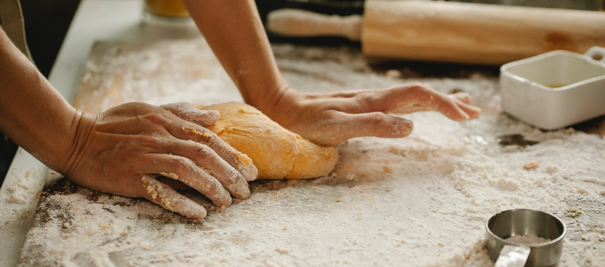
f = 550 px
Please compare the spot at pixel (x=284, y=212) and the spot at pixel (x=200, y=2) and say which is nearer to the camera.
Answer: the spot at pixel (x=284, y=212)
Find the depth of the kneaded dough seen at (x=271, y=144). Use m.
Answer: ~0.441 meters
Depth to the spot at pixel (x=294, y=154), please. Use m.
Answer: ~0.444 meters
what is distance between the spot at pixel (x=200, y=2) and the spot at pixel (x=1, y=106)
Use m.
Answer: ~0.182 meters
